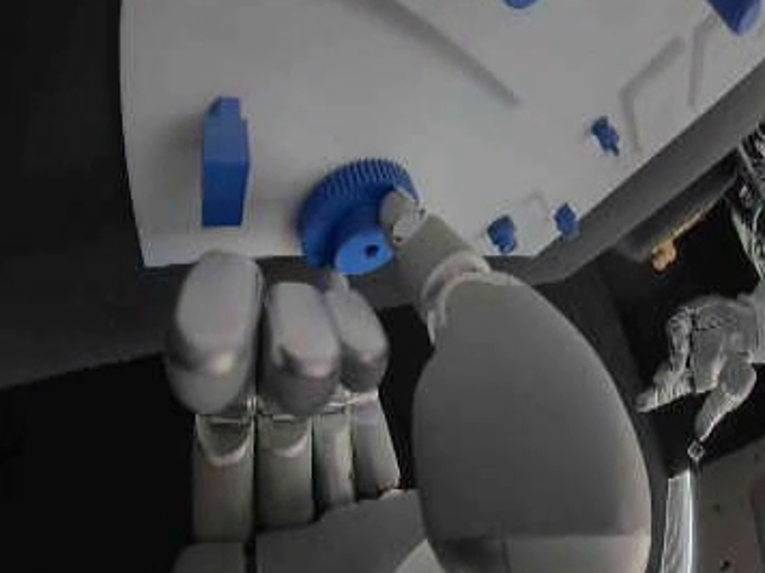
how big is the blue block near [222, 164] lengthwise
Give it in cm. Reply in plain English.
Answer: A ruler laid along the blue block near [222, 164] would read about 3.1 centimetres.
i need the depth for the blue block near [222, 164]
Give it in cm. Reply in plain English.
Answer: The camera is separated from the blue block near [222, 164] by 5.9 centimetres.
